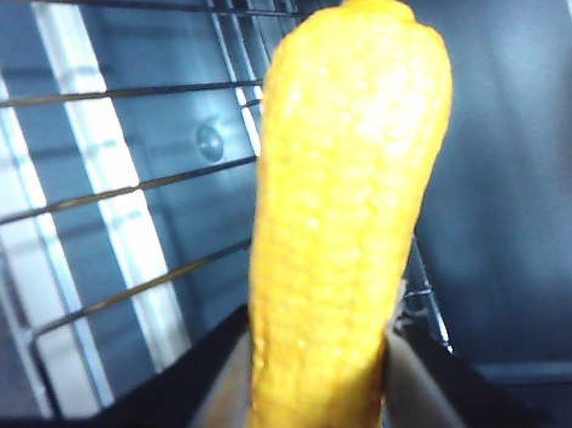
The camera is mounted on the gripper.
### closest to cam between point (17, 15) and point (337, 252)?
point (337, 252)

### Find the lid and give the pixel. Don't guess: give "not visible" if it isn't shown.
not visible

### Tell me how far into the scene point (377, 3) sits, measured from the camera. (Unit: m) Leave out the unit.
0.099

### Does this frame include the corn?
Yes.

